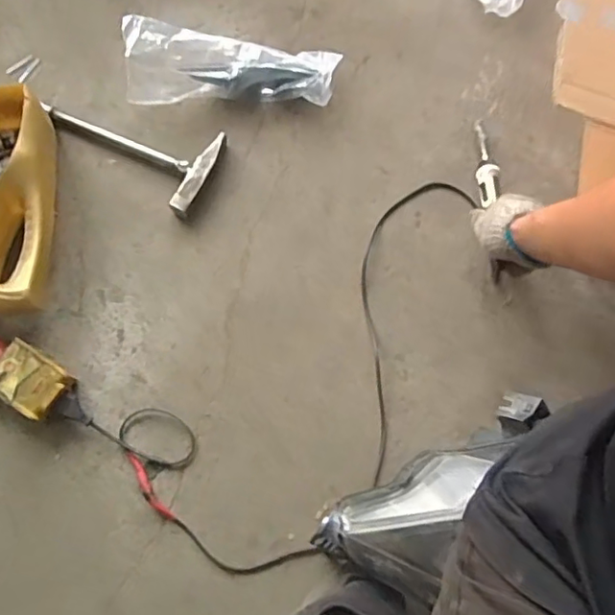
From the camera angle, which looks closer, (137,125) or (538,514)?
(538,514)

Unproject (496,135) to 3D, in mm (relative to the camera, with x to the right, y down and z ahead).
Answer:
(257, -236, 813)

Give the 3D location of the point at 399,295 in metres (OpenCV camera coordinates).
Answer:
(0.114, -0.016, 0.742)

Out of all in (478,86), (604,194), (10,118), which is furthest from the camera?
(478,86)

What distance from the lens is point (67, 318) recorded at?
705mm

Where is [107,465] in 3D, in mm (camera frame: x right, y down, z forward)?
(-231, 183, 654)

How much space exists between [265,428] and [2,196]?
1.354ft

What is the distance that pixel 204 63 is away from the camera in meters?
0.77

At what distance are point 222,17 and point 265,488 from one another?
0.67 m

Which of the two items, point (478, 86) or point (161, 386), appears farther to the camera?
point (478, 86)

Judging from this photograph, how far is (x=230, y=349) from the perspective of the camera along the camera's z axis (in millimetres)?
701

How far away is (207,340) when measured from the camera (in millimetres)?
704

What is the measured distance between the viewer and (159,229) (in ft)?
2.44

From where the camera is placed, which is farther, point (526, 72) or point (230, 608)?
point (526, 72)

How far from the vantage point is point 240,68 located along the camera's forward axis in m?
0.78

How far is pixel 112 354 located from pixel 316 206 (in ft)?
1.05

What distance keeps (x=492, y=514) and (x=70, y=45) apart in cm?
82.4

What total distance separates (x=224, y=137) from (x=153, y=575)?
0.54 metres

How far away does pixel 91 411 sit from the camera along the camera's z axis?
667 mm

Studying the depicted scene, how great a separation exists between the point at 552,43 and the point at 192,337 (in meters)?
0.67

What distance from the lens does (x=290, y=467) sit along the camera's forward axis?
0.67 meters

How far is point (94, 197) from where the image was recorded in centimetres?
75.9

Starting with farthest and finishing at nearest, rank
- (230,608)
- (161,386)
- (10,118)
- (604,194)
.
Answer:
(10,118), (161,386), (230,608), (604,194)
